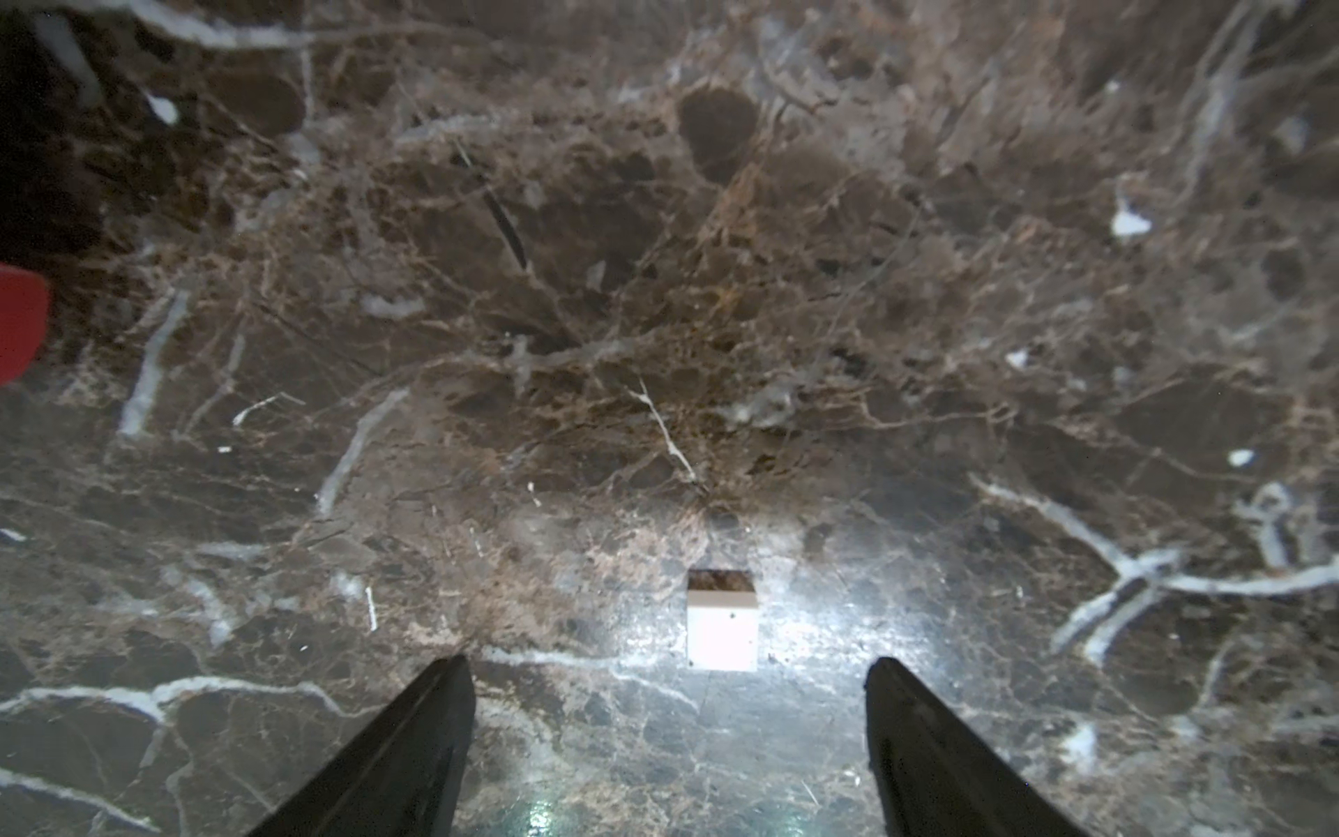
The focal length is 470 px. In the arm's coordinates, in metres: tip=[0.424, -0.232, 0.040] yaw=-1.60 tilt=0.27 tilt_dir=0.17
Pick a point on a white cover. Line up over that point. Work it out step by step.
White cover: at (722, 627)
Spot straight below the gripper: (670, 604)
Offset right in the image ~ 0.013 m
Offset up in the image ~ -0.001 m
Image right, in the arm's axes = (cos(yaw), sin(yaw)) = (cos(-1.60), sin(-1.60)) = (-0.029, -1.000)
Image up, in the arm's axes = (-sin(yaw), cos(yaw)) = (1.000, -0.029)
Move = offset right * image right + offset up * image up = 0.013 * (-0.029, -1.000) + (-0.001) * (1.000, -0.029) = (-0.001, -0.013) m
Target = tip + move = (0.424, -0.232) + (-0.001, -0.013) = (0.423, -0.245) m
Length of the move = sqrt((-0.001)**2 + (-0.013)**2) = 0.013 m
Lined up to begin with (within 0.02 m)? 0.013 < 0.02, so yes
